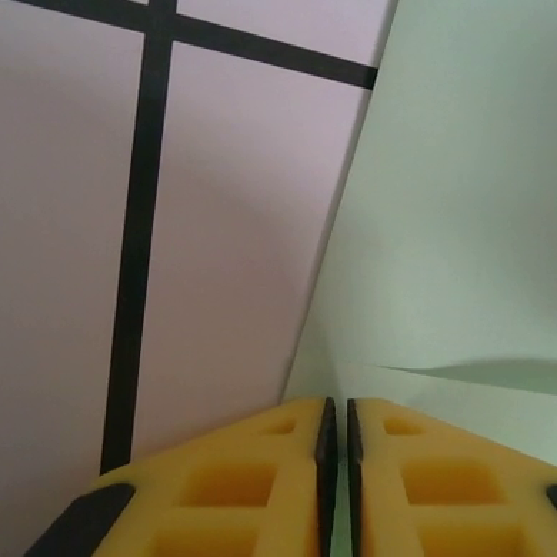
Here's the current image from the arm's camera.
Q: lateral offset of the paper at x=532, y=279 from the end effector's fingertips.
A) 4 cm left B) 4 cm right
Answer: B)
How much distance separates the camera from the paper at x=532, y=279?
A) 12 cm B) 24 cm C) 47 cm D) 95 cm
Answer: A)
